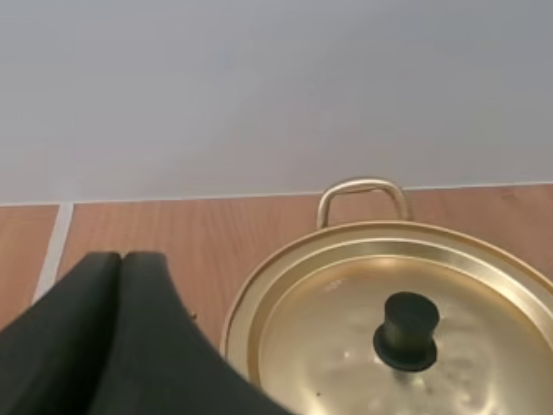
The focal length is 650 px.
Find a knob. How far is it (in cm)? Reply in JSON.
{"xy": [407, 332], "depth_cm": 27.0}
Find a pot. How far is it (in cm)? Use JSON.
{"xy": [448, 389], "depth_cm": 27.0}
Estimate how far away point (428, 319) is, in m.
0.273
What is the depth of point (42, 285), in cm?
44.1
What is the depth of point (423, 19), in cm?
41.7
